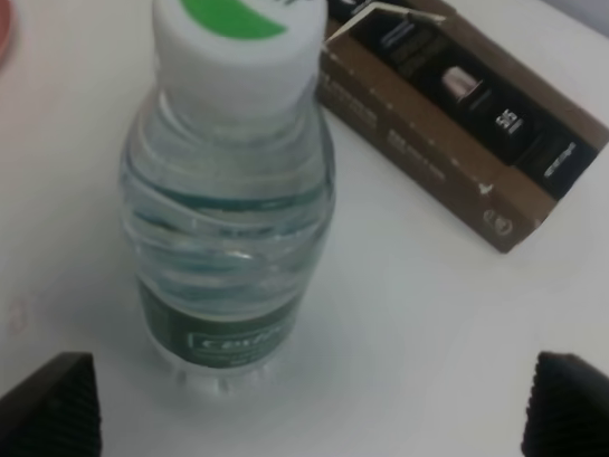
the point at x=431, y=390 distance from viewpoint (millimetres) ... 281
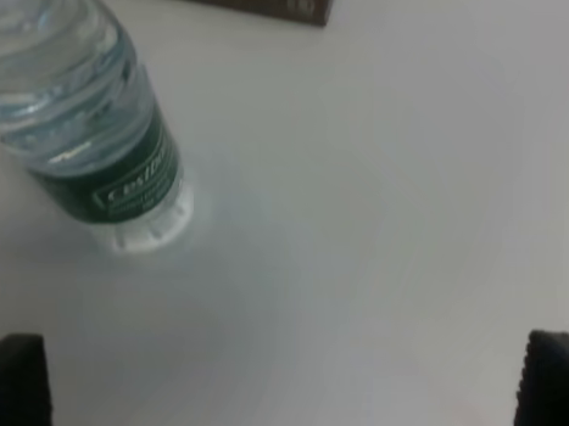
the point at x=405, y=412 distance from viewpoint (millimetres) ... 311
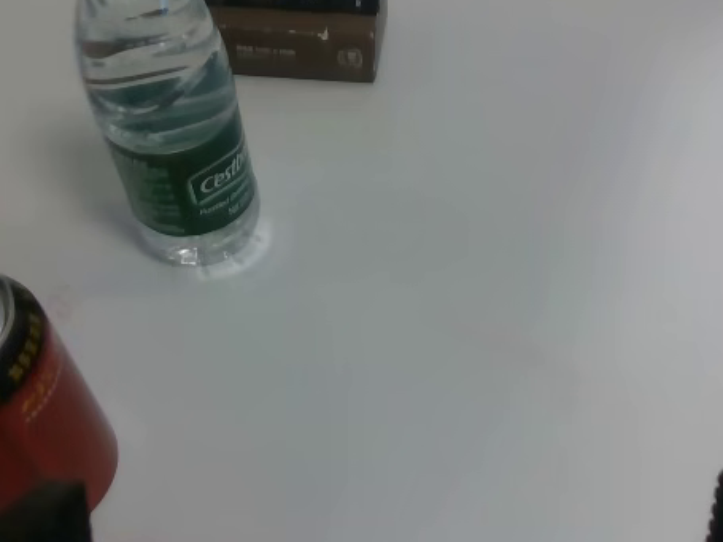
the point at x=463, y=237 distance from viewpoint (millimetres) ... 475
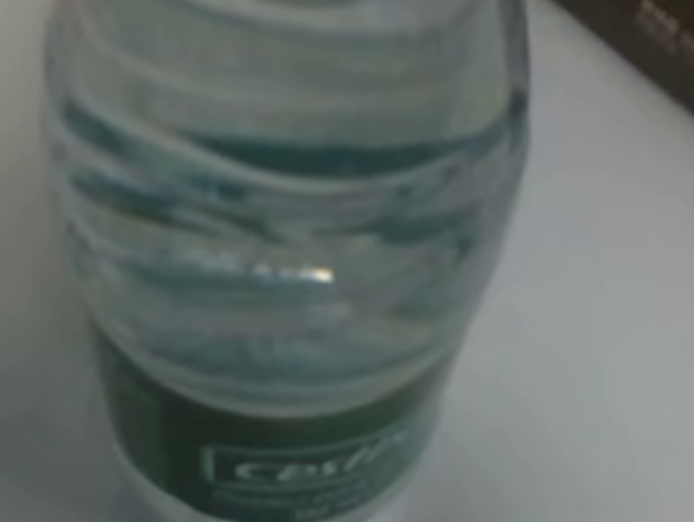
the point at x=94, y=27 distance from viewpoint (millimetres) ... 151
